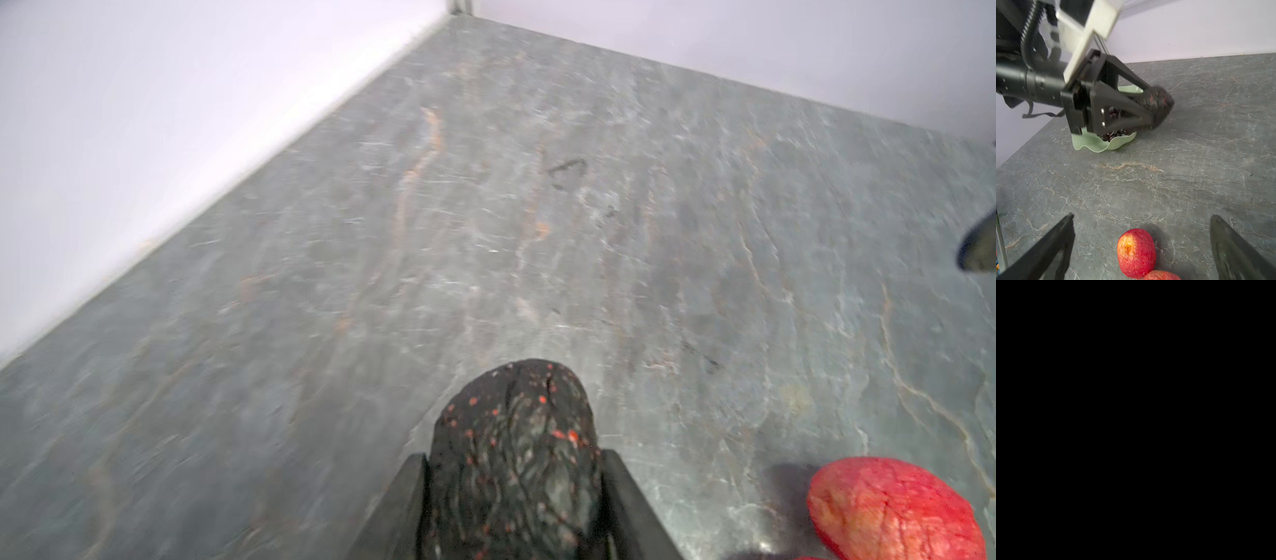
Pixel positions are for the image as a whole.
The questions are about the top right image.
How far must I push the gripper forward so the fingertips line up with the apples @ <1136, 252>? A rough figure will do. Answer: The approach-axis offset between the TCP and the apples @ <1136, 252> is 2 inches.
